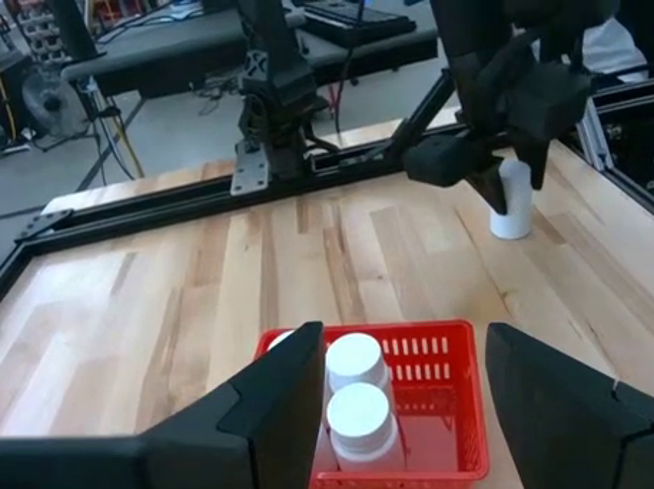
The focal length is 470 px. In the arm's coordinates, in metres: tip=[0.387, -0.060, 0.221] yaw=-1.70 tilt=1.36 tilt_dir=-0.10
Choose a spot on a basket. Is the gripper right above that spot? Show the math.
Basket: at (454, 428)
Spot straight below the gripper: below the picture
Gap right in the picture: about 0.023 m
Gap up in the picture: about 0.150 m
Picture right, in the arm's axes = (cos(yaw), sin(yaw)) = (cos(-1.70), sin(-1.70)) = (-0.129, -0.992)
Picture up, in the arm's axes = (-sin(yaw), cos(yaw)) = (0.992, -0.129)
Move = gap right * picture right + gap up * picture up = 0.023 * (-0.129, -0.992) + 0.150 * (0.992, -0.129) = (0.146, -0.042) m
New position = tip + move = (0.387, -0.060) + (0.146, -0.042) = (0.533, -0.102) m
Distance to move = sqrt(0.146^2 + (-0.042)^2) = 0.152 m
Lined up (within 0.02 m)? 0.152 >= 0.02, so no
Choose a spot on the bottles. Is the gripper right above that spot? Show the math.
Bottles: at (361, 415)
Spot straight below the gripper: below the picture
Gap right in the picture: about -0.035 m
Gap up in the picture: about 0.102 m
Picture right, in the arm's axes = (cos(yaw), sin(yaw)) = (cos(-1.70), sin(-1.70)) = (-0.129, -0.992)
Picture up, in the arm's axes = (-sin(yaw), cos(yaw)) = (0.992, -0.129)
Move = gap right * picture right + gap up * picture up = -0.035 * (-0.129, -0.992) + 0.102 * (0.992, -0.129) = (0.106, 0.022) m
New position = tip + move = (0.387, -0.060) + (0.106, 0.022) = (0.493, -0.038) m
Distance to move = sqrt(0.106^2 + 0.022^2) = 0.108 m
Lined up (within 0.02 m)? 0.108 >= 0.02, so no
